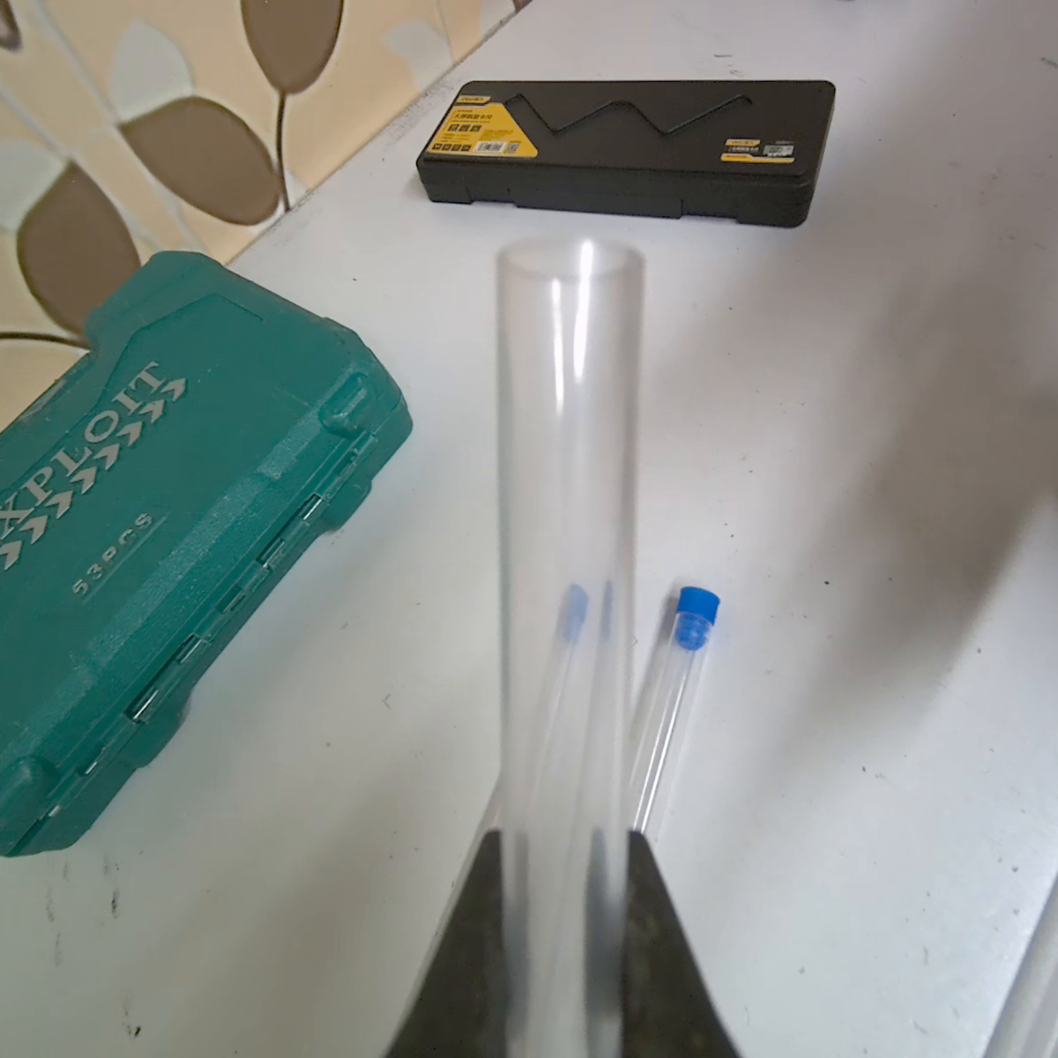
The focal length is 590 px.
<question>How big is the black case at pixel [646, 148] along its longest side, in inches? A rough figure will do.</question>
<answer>Around 9 inches</answer>
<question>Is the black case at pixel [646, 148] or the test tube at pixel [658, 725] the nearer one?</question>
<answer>The test tube</answer>
